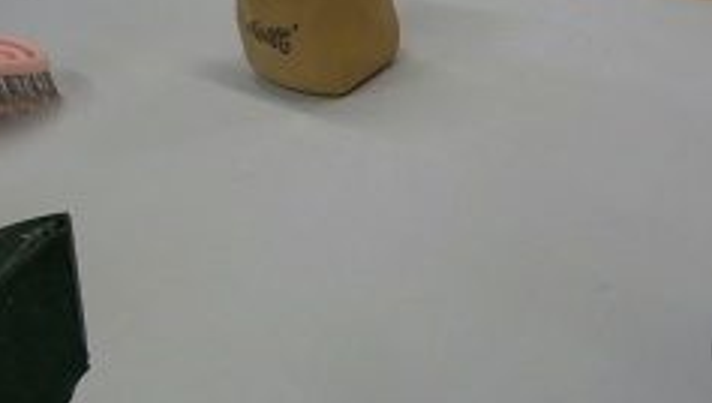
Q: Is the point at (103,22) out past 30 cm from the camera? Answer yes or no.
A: Yes.
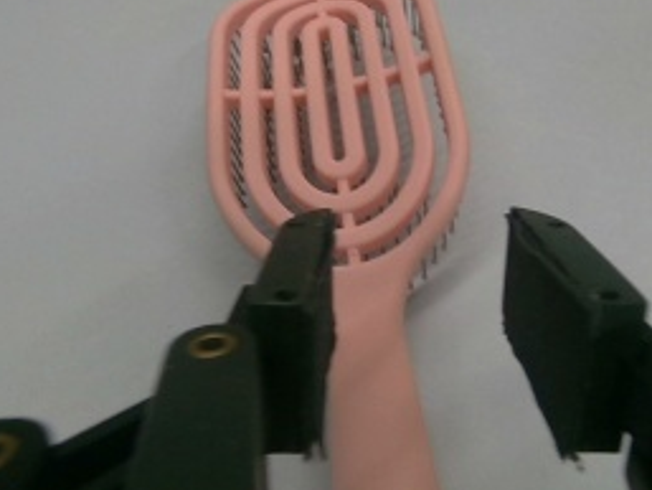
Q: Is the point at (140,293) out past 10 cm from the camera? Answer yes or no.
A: Yes.
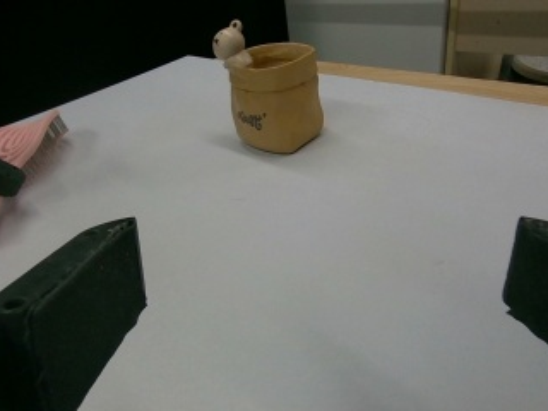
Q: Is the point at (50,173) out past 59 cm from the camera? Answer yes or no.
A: No.
